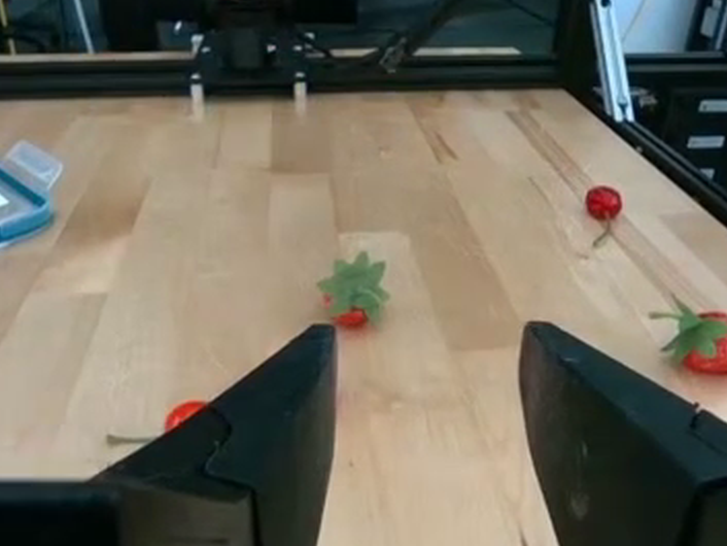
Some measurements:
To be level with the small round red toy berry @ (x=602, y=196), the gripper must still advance 37.1 cm.
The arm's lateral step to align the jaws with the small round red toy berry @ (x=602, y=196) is 15.8 cm right.
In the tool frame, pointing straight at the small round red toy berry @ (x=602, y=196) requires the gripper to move down.
